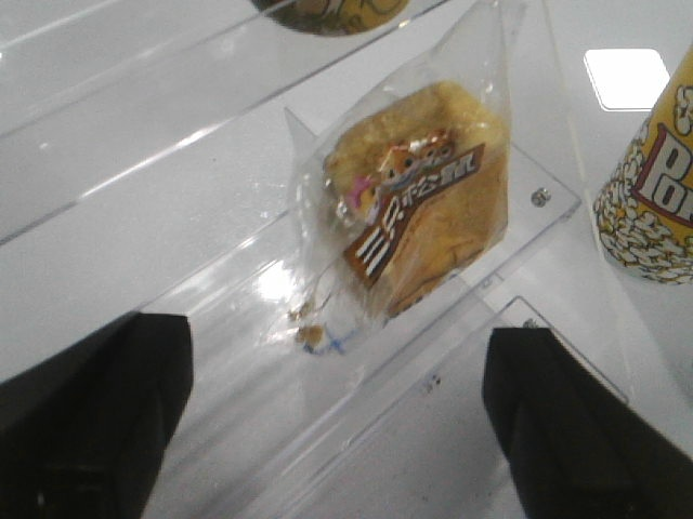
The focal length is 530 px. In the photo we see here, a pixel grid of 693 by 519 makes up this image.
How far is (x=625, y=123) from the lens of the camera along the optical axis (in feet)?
1.415

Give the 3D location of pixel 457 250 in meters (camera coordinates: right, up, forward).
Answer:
(0.046, -0.006, 0.222)

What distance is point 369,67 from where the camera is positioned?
0.463 meters

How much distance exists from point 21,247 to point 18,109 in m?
0.132

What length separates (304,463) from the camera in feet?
0.959

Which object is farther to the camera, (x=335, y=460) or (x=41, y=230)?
(x=41, y=230)

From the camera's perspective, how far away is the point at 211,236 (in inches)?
14.52

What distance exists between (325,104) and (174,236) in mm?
164

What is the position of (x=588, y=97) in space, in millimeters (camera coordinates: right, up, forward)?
(201, 115, 446)

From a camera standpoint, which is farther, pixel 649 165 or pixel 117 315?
pixel 117 315

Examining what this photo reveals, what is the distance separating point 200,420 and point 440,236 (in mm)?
185

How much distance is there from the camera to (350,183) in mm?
176

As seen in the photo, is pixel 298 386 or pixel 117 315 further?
pixel 117 315

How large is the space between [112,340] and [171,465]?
22.8 centimetres

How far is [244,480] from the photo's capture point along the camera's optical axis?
287mm

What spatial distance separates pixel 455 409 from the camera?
311 mm

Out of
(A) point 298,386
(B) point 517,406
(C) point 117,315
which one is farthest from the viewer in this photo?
(C) point 117,315

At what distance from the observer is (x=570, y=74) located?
0.461 meters

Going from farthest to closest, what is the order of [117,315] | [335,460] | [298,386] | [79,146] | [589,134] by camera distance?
[589,134] → [117,315] → [298,386] → [335,460] → [79,146]

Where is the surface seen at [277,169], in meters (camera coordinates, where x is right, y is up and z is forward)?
(-0.053, 0.050, 0.402)

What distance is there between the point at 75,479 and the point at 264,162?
34.9 centimetres

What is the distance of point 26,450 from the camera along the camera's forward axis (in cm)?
6.8

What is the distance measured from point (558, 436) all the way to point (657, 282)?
1.096 ft
